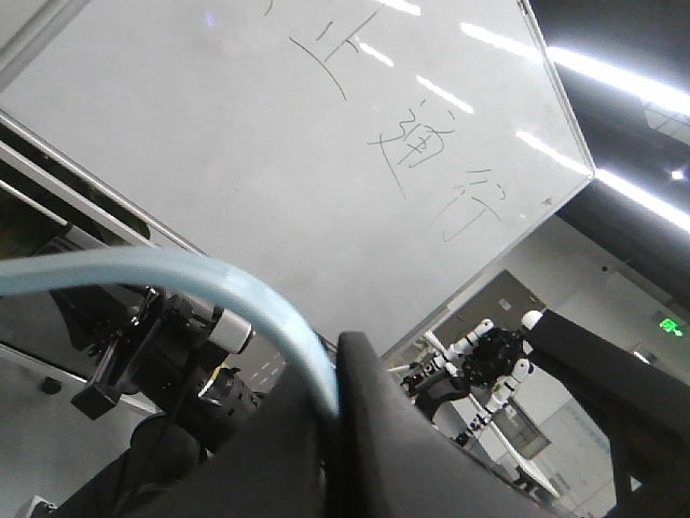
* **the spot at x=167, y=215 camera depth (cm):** 105
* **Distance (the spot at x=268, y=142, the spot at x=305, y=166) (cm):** 10
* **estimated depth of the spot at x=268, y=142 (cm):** 104
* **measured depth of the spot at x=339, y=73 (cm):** 102
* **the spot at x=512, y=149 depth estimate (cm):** 129
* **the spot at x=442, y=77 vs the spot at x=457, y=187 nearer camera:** spot at x=442, y=77
